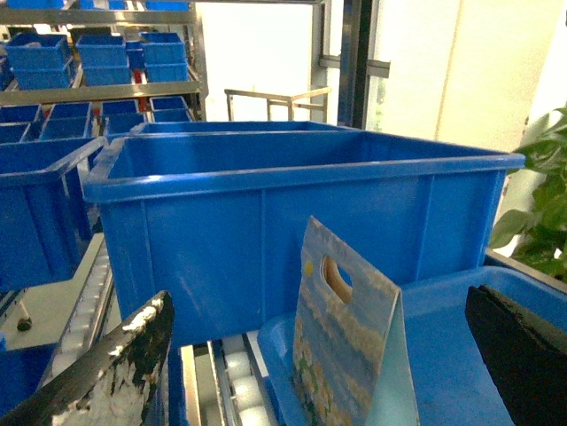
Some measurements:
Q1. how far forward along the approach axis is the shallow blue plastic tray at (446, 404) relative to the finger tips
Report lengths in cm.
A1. approx. 10.0 centimetres

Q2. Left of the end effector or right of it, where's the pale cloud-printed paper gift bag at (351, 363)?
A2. right

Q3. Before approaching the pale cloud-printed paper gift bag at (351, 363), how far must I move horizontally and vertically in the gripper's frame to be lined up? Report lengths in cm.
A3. right by 2.8 centimetres, then down by 11.3 centimetres

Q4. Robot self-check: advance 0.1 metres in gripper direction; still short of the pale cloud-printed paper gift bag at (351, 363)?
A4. no

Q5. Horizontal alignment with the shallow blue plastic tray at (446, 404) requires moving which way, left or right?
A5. right

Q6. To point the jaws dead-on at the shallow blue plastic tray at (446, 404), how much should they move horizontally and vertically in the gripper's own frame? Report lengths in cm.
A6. right by 12.2 centimetres, then down by 21.4 centimetres

